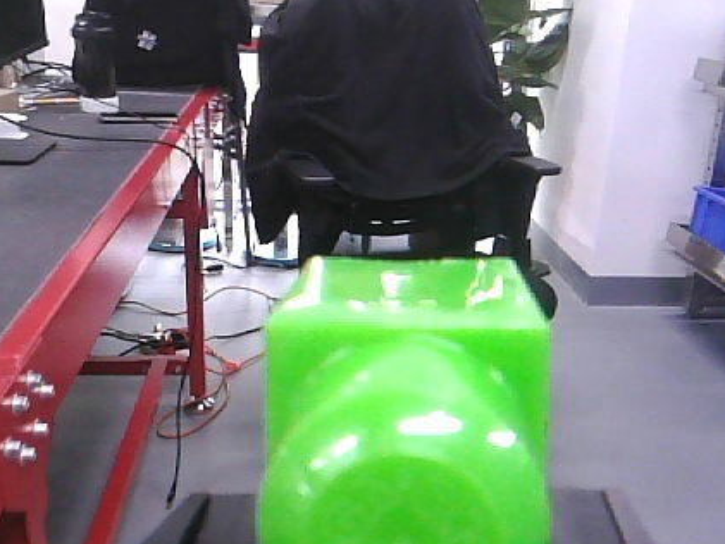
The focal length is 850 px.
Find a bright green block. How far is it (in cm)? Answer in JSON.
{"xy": [405, 496], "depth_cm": 8.2}
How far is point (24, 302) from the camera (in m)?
0.908
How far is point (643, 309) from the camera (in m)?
2.954
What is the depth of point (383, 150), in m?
2.027
